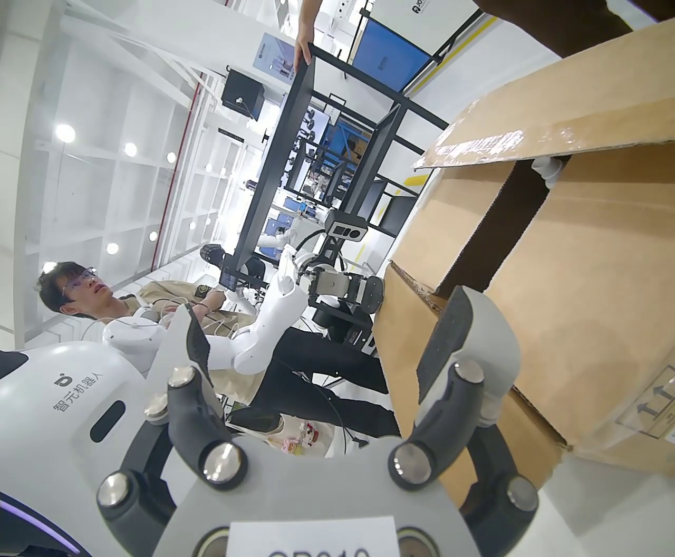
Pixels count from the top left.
Operator: Give me the range from the camera to point 578,253.
Robot: It's about 0.132 metres away.
Operator: Give me the range from the camera to point 429,211.
Robot: It's about 0.312 metres away.
Operator: Give me the range from the camera to point 550,250.
Robot: It's about 0.149 metres away.
Operator: Give me the range from the camera to point 475,345.
Robot: It's about 0.075 metres away.
Operator: Give me the range from the camera to point 458,177.
Robot: It's about 0.281 metres away.
Operator: Give me the range from the camera to point 183,20.
Robot: It's about 2.793 metres away.
Operator: Depth reading at point 488,388?
Robot: About 0.073 metres.
